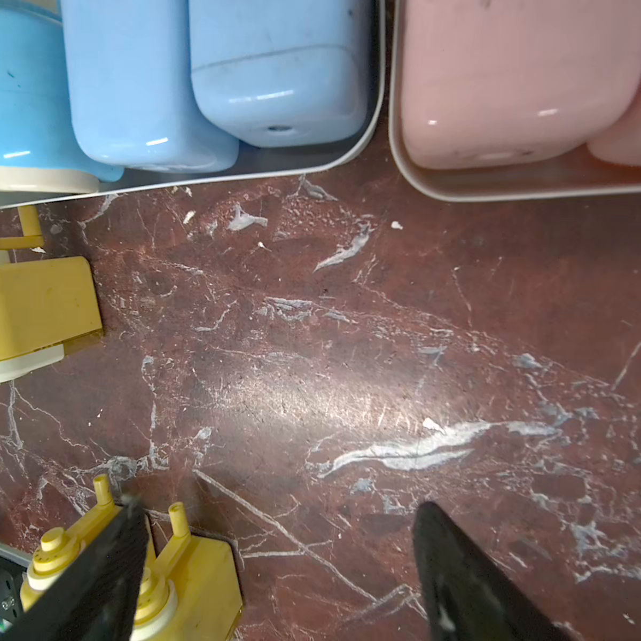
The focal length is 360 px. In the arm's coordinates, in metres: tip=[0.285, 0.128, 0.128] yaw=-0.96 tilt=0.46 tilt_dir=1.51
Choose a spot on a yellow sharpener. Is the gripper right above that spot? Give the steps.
Yellow sharpener: at (10, 312)
Going straight down, the gripper lands at: (356, 372)
Gap right in the picture ~ -0.192 m
Gap up in the picture ~ 0.029 m
Picture right, in the arm's axes = (cos(yaw), sin(yaw)) = (cos(-0.96), sin(-0.96)) = (0.574, -0.819)
Picture up, in the arm's axes = (-sin(yaw), cos(yaw)) = (0.819, 0.574)
Move = gap right * picture right + gap up * picture up = -0.192 * (0.574, -0.819) + 0.029 * (0.819, 0.574) = (-0.086, 0.174) m
Target = tip + move = (0.285, 0.128) + (-0.086, 0.174) = (0.199, 0.302) m
Length of the move = sqrt((-0.086)**2 + 0.174**2) = 0.194 m
Lined up (within 0.02 m)? 0.194 >= 0.02, so no
